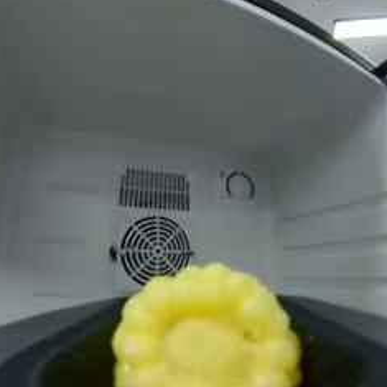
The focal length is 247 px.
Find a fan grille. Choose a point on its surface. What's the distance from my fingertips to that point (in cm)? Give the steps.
Where the fingertips would meet: pixel (212, 289), depth ~ 11.0 cm
Fan grille: pixel (154, 247), depth ~ 28.1 cm
Ahead = object depth - fingertip depth = 28.1 - 11.0 = 17.1 cm
Right of the fingertips ~ -5.7 cm
Down from the fingertips ~ 3.0 cm
Total distance = sqrt(ahead**2 + right**2 + down**2) = sqrt(17.1**2 + (-5.7)**2 + 3.0**2) = 18.3 cm
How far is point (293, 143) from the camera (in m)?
0.32
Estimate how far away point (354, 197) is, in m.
0.24
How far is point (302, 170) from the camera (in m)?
0.32
